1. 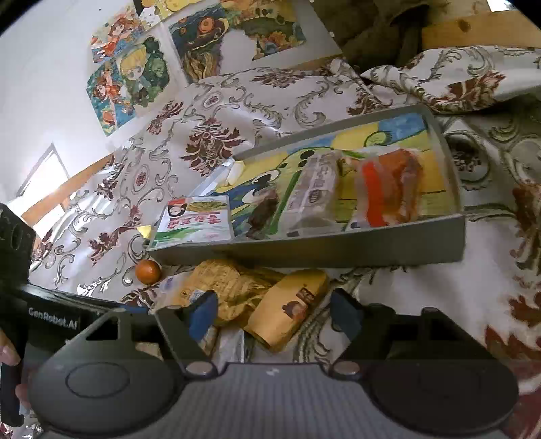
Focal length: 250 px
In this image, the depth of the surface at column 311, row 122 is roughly 0.45 m.
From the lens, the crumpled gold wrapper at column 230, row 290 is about 0.17 m away.
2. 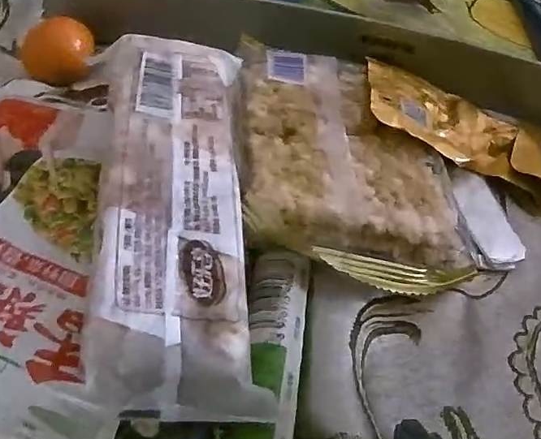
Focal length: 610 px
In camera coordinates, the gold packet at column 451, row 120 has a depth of 0.24 m.
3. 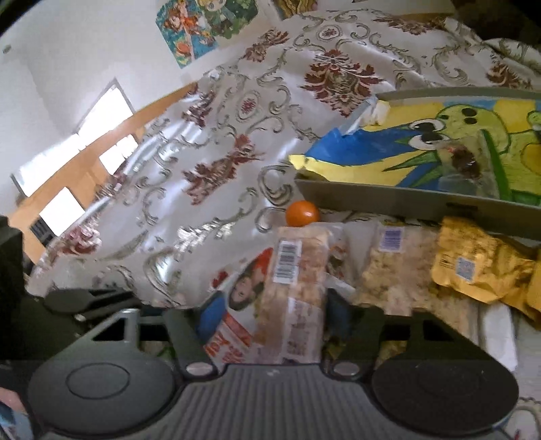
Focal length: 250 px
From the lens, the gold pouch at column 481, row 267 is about 0.11 m away.
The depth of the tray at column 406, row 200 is 0.17 m.
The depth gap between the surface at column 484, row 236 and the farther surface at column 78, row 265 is 0.12 m.
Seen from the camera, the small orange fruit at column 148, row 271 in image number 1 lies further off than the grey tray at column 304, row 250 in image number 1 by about 0.12 m.
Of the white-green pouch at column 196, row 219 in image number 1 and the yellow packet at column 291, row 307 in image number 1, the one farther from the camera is the white-green pouch.
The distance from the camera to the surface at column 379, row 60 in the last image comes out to 0.36 m.
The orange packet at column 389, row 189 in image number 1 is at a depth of 0.15 m.
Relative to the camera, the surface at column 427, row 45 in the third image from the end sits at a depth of 0.34 m.
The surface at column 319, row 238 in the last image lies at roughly 0.15 m from the camera.
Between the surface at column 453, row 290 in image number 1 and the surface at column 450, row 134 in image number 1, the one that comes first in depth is the surface at column 453, row 290 in image number 1.
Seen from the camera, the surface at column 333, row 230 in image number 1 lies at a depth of 0.18 m.
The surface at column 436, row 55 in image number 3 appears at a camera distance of 0.31 m.
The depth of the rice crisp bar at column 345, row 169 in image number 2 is 0.21 m.
